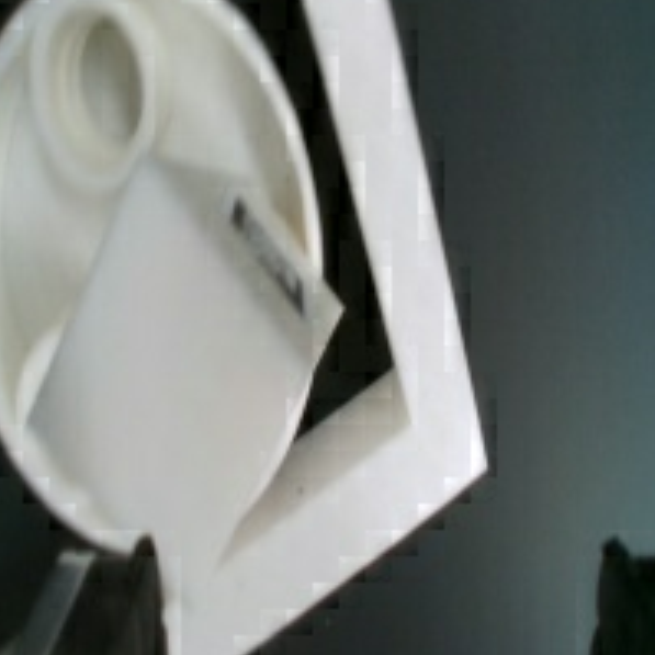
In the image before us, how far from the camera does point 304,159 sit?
0.158m

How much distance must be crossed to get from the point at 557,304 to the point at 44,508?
190mm

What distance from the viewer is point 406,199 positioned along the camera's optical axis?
0.491 ft

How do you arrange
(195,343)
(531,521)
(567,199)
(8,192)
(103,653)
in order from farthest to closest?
(531,521), (567,199), (8,192), (195,343), (103,653)

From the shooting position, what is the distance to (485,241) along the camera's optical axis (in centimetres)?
18.4

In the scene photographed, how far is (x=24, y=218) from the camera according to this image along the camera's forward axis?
6.48 inches

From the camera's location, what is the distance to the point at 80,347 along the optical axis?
99 mm

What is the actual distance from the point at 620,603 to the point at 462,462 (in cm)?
8.7

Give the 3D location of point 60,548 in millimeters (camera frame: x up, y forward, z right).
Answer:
(-45, 192, -96)

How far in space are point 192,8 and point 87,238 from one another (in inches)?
2.21

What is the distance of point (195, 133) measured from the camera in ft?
0.545

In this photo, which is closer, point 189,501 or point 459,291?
point 189,501

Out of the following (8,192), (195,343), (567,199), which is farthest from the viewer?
(567,199)

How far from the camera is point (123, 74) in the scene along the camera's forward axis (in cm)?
16.4

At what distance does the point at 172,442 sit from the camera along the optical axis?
10.2 cm

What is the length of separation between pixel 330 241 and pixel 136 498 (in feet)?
0.305

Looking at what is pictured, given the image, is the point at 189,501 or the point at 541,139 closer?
the point at 189,501

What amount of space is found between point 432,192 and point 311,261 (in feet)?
0.164

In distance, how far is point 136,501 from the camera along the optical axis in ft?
0.338

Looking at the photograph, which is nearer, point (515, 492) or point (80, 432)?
point (80, 432)

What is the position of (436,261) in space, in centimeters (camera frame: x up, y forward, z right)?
(1.1, 15.3, 3.2)

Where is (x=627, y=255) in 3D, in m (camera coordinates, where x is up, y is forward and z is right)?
(0.015, 0.189, 0.110)

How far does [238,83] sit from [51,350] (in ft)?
0.252
